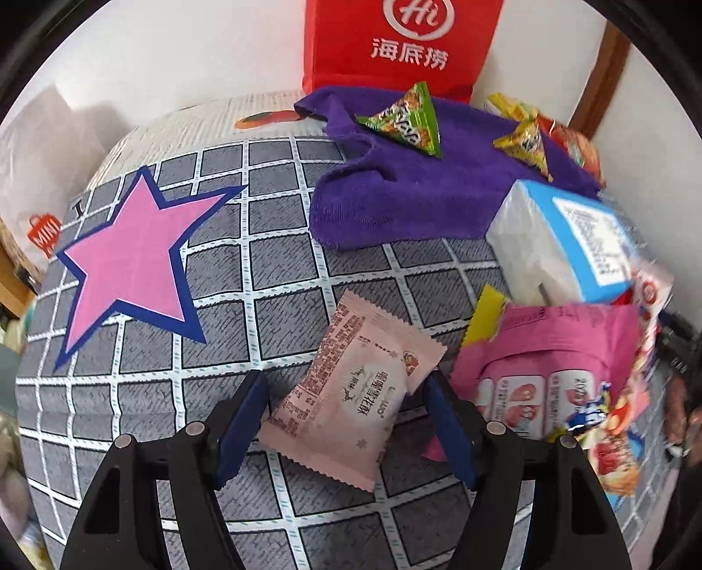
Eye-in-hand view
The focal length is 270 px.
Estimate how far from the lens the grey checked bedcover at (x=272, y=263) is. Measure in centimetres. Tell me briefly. The grey checked bedcover at (x=272, y=263) appears at a camera distance of 15 centimetres.
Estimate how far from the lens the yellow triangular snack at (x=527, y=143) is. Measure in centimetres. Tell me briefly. The yellow triangular snack at (x=527, y=143) appears at a camera distance of 23 centimetres.
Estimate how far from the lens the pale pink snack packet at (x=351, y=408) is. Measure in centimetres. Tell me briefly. The pale pink snack packet at (x=351, y=408) appears at a camera distance of 10 centimetres.
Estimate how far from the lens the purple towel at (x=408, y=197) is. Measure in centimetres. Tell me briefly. The purple towel at (x=408, y=197) appears at a camera distance of 14 centimetres.
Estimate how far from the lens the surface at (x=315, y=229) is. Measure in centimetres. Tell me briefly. The surface at (x=315, y=229) appears at a camera distance of 15 centimetres.
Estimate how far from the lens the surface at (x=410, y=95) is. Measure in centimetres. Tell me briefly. The surface at (x=410, y=95) appears at a camera distance of 18 centimetres.
